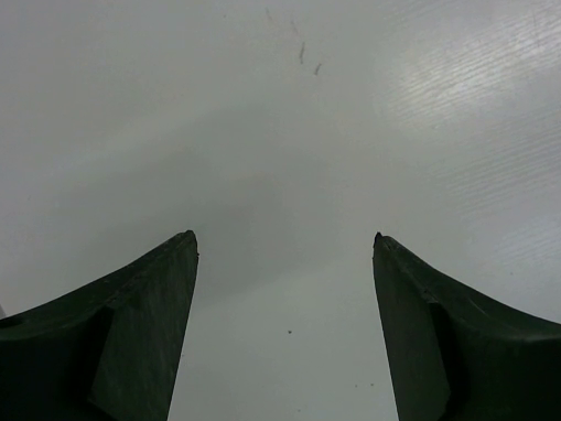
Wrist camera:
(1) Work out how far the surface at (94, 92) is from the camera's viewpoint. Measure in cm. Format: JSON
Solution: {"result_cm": 36.1}
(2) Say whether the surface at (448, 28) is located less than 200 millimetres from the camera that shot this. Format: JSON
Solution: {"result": false}
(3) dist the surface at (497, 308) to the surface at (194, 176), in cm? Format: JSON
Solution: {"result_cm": 30.9}
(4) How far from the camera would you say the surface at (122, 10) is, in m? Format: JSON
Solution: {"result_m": 0.342}
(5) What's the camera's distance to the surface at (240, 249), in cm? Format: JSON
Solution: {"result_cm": 37.5}
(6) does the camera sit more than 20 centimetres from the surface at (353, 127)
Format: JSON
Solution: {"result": true}
